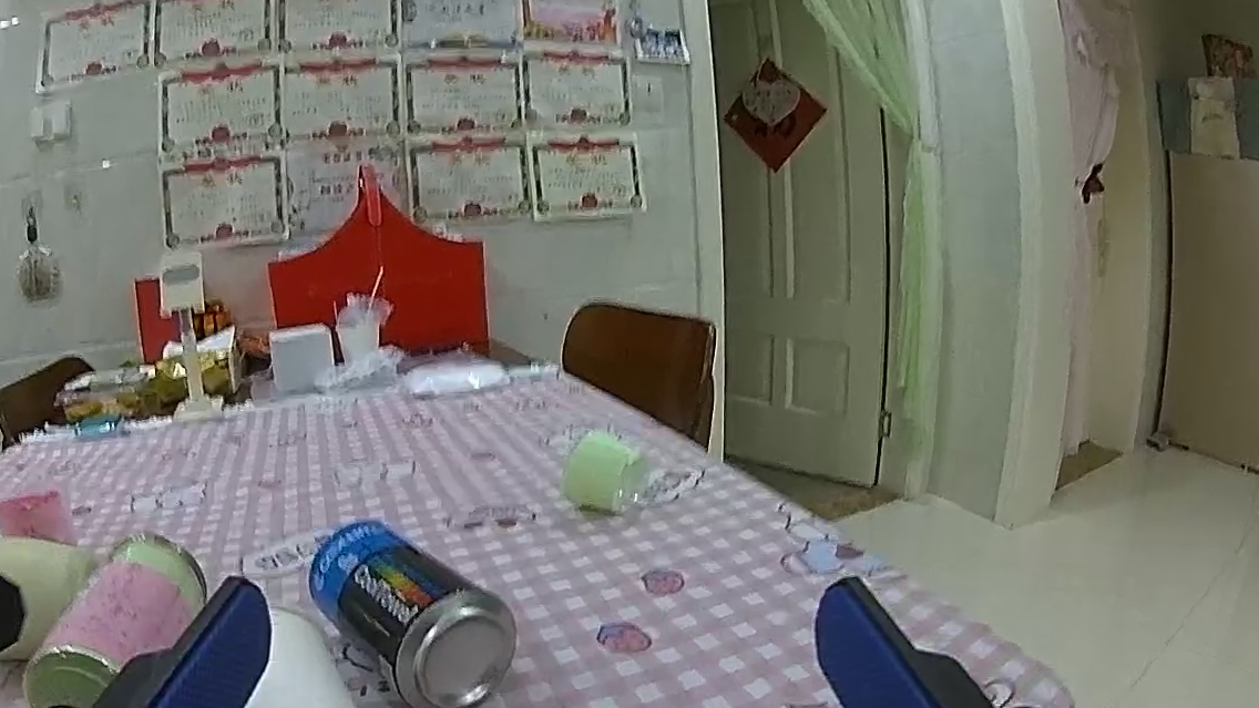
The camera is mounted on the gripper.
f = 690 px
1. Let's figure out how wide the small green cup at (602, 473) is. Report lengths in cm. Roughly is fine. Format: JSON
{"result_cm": 6}
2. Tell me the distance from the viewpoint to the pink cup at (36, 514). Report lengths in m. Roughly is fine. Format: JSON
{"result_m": 0.38}
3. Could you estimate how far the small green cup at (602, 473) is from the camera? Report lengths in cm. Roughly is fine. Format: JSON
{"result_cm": 50}
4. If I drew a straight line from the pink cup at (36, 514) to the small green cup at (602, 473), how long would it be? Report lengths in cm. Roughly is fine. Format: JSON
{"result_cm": 42}
